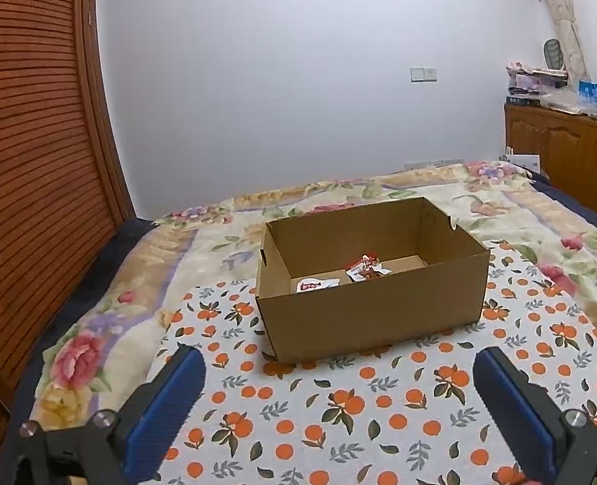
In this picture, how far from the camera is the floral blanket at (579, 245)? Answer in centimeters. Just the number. 54.3
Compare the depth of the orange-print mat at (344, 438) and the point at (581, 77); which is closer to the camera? orange-print mat at (344, 438)
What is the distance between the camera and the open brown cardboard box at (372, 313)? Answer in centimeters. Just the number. 39.5
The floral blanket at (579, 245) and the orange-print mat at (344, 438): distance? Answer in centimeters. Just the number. 69.0
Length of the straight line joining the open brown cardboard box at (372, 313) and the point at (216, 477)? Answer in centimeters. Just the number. 28.3
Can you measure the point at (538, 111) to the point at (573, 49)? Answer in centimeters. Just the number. 53.4
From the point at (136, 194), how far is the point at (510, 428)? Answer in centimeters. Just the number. 228.9
